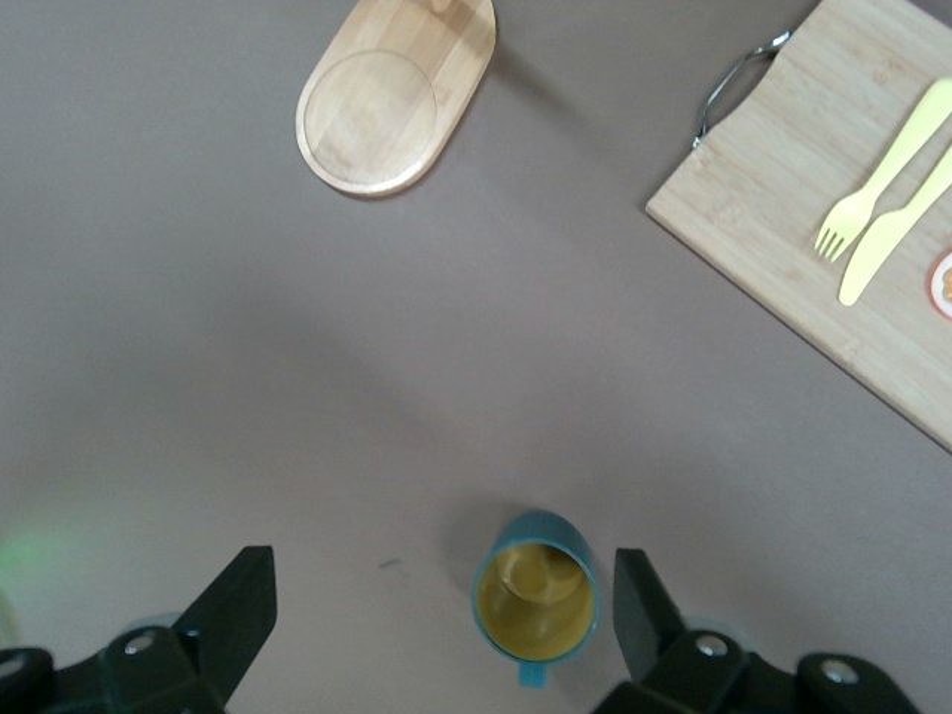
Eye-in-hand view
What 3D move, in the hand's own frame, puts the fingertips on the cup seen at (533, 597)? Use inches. It's 2.0 inches to the right, 5.5 inches down and 10.4 inches forward in the gripper's frame.
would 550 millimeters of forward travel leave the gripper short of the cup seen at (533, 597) No.
